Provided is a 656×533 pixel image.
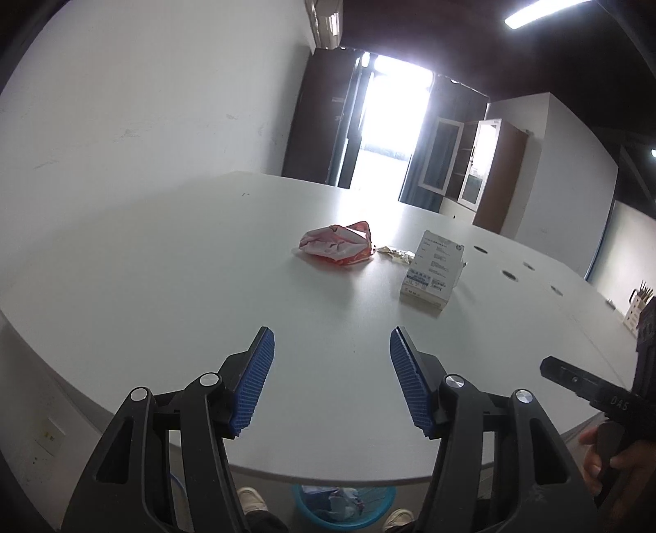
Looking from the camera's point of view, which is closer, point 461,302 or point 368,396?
point 368,396

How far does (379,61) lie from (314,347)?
3.819 meters

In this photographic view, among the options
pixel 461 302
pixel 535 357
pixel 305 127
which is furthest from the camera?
pixel 305 127

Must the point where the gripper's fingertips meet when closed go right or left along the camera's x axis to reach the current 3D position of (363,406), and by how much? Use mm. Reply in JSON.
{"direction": "right", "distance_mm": 27}

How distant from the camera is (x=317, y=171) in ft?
7.595

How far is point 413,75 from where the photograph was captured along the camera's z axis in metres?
2.539

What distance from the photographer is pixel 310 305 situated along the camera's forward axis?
0.992 feet

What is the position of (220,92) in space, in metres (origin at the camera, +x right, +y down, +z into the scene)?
(-0.440, -0.716, 0.748)

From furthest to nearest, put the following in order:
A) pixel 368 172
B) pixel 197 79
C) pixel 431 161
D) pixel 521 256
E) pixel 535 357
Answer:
pixel 368 172 > pixel 431 161 > pixel 521 256 > pixel 197 79 > pixel 535 357

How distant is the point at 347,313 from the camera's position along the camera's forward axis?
30.3 centimetres

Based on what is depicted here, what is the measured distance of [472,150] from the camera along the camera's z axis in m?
2.318

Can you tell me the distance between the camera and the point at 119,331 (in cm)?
18.0

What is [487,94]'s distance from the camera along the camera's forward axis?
230.1cm

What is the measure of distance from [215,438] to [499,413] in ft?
0.303

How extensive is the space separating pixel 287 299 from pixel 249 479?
213 mm

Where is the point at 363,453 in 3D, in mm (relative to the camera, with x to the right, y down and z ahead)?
(24, 132, 149)

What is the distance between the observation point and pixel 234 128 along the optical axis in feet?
3.306

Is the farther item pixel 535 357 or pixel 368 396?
pixel 535 357

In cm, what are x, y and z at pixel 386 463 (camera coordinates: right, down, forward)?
(4.1, 13.9, 14.3)

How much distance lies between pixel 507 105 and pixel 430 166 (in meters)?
1.438

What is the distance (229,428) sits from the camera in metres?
0.065

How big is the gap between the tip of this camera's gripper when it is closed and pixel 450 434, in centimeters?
8.4

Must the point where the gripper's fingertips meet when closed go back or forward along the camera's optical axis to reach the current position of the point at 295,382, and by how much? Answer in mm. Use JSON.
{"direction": "forward", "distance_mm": 68}

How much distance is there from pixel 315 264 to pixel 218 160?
896 mm

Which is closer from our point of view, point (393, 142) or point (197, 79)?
point (197, 79)

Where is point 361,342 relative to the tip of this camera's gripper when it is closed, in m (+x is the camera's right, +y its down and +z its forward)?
(0.033, 0.040, 0.130)

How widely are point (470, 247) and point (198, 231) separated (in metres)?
0.789
